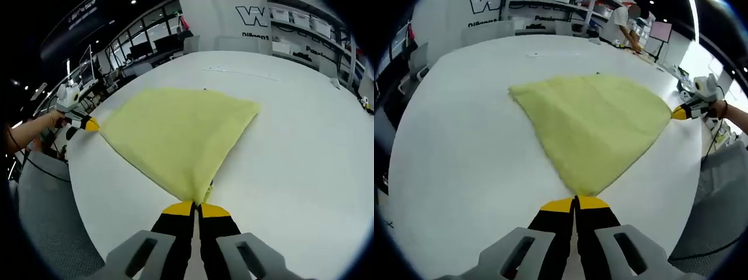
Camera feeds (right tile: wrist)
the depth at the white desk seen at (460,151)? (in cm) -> 13.4
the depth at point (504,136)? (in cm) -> 15.9
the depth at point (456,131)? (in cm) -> 15.0
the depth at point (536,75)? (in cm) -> 27.0
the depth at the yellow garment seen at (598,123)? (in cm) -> 19.7
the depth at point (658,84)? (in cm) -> 46.7
